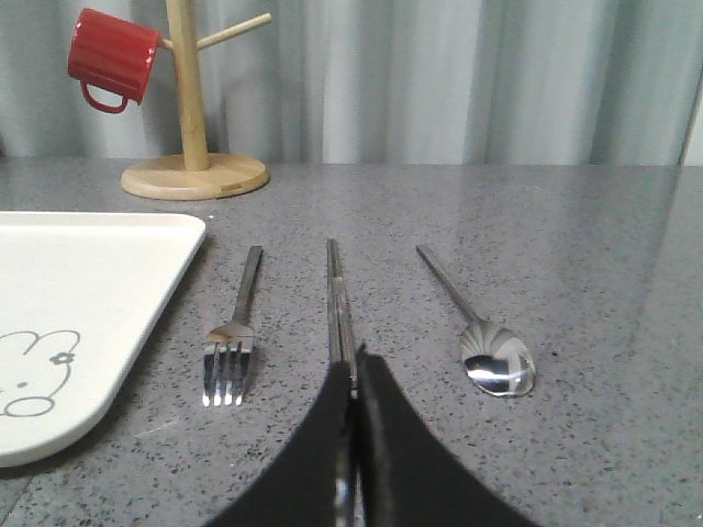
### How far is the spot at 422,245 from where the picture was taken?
~0.430m

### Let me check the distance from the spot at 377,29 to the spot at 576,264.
~0.354m

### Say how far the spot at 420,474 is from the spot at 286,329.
~0.245m

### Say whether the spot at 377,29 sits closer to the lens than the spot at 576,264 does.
Nope

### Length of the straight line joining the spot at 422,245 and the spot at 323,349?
~0.164m

